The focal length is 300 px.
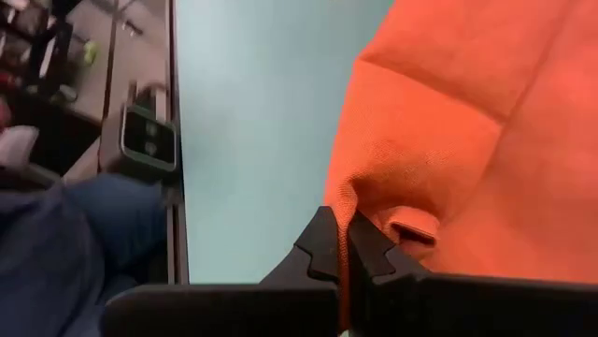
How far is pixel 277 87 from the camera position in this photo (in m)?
0.24

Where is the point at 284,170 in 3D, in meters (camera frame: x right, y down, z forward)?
(-0.011, 0.001, 0.207)

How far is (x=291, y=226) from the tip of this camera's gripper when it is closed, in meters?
0.08

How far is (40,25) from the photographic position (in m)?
2.98

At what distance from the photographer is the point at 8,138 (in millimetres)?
746

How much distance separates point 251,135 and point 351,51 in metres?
0.10

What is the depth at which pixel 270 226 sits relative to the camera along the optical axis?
19.6cm

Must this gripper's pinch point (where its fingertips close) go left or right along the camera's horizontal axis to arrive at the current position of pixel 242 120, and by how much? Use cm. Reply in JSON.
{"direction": "left", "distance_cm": 5.7}

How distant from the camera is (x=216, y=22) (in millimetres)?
321

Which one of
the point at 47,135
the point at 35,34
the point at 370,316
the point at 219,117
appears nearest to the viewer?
the point at 370,316

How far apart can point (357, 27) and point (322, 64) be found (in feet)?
0.12

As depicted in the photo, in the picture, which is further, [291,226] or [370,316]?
[291,226]

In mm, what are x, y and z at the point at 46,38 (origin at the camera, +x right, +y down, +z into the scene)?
(-2528, -1304, 2977)

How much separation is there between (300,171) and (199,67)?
0.18 m

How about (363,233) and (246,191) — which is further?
(246,191)

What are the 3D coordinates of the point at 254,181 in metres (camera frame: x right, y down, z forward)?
(-0.032, 0.008, 0.216)

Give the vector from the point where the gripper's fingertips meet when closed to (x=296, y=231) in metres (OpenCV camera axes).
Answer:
(-0.013, 0.019, 0.076)

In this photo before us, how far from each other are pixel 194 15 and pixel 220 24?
0.06 m

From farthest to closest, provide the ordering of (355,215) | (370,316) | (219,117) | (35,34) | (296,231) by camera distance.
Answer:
(35,34)
(219,117)
(296,231)
(355,215)
(370,316)

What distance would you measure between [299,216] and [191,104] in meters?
0.17

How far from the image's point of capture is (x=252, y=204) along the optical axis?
0.21m

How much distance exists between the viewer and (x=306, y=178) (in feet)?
0.64

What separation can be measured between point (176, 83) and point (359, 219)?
0.924ft

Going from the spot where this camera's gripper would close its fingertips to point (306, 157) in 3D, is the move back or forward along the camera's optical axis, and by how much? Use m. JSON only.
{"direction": "forward", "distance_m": 0.093}

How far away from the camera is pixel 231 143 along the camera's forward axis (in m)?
0.24

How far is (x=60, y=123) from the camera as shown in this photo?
6.566 ft
